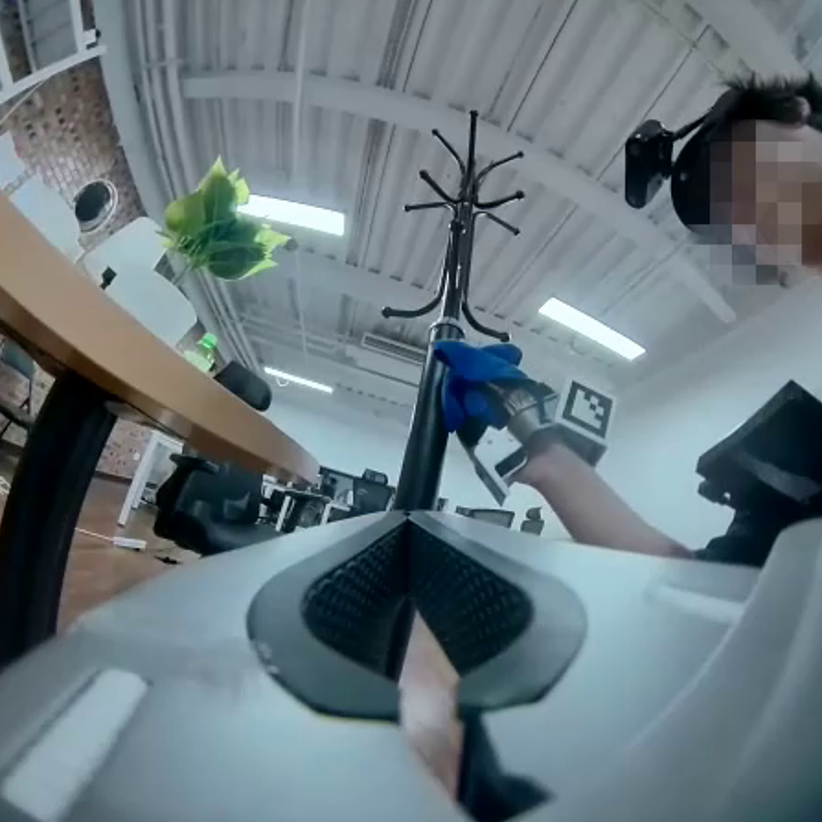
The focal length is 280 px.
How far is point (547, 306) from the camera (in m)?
2.00
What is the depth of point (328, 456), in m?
4.98
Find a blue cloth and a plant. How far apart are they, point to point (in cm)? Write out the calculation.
Blue cloth: at (473, 365), depth ≈ 31.1 cm
Plant: at (219, 241), depth ≈ 29.3 cm
Difference across the image ≈ 34.9 cm
Depth difference = 31.1 − 29.3 = 1.8 cm
Distance = √(difference across the image² + depth difference²) = √(34.9² + 1.8²) = 34.9 cm
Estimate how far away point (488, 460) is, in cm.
27.8
